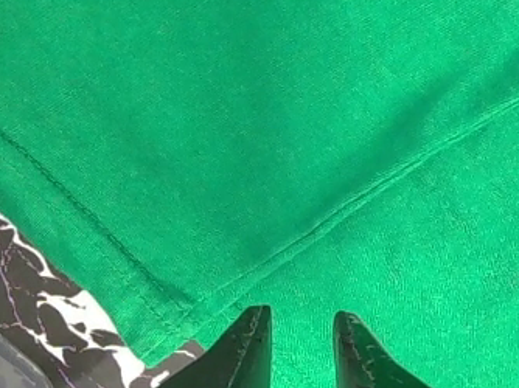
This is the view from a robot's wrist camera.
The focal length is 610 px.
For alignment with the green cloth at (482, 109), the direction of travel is right.
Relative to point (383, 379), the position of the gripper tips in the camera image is higher.
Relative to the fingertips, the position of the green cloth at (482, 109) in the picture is higher.
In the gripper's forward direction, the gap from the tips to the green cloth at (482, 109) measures 4 cm.
